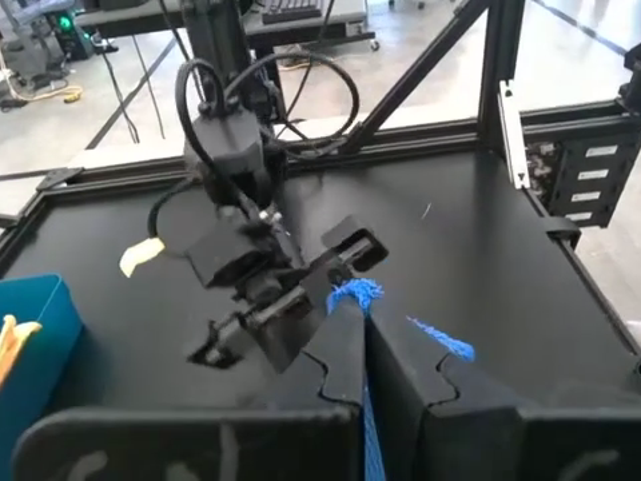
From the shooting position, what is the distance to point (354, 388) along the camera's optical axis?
0.06 m

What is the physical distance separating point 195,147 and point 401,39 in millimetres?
3920

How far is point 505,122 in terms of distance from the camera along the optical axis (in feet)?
1.99

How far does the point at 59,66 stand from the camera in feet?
14.66

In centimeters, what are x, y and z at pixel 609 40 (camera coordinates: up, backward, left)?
(142.6, -305.3, -206.4)

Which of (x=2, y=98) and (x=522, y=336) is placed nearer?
(x=522, y=336)

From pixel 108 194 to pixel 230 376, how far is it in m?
0.45

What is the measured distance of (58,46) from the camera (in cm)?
454.1

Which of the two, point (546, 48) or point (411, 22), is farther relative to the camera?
point (411, 22)

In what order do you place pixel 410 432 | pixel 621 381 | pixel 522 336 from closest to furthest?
pixel 410 432, pixel 621 381, pixel 522 336

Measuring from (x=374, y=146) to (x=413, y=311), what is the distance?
13.13 inches

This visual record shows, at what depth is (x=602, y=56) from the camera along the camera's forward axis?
9.446 feet

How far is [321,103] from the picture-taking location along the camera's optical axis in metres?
2.85

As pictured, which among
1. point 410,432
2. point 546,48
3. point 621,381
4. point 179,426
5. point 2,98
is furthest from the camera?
point 2,98

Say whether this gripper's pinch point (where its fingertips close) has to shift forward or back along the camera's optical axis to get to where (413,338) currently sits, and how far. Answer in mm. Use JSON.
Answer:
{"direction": "back", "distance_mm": 29}

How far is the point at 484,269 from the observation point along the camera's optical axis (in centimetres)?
47.9

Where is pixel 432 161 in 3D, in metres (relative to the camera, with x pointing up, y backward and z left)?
(0.122, -0.664, -0.171)

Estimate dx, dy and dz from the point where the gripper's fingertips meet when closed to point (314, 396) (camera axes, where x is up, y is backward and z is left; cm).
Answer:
(-0.1, 4.9, 1.2)

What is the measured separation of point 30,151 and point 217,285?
3479mm

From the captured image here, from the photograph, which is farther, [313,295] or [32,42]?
[32,42]

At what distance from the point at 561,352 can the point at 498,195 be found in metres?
0.25

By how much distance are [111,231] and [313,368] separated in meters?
0.65

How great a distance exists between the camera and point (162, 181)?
2.312 feet

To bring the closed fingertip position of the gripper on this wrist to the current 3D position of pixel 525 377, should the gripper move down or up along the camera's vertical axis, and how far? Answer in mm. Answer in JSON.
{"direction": "down", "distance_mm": 101}

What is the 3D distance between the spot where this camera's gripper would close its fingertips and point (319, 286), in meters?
0.21

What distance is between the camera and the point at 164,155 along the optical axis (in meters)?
0.78

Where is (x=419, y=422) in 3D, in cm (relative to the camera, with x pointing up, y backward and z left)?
(-2.7, -6.3, -1.5)
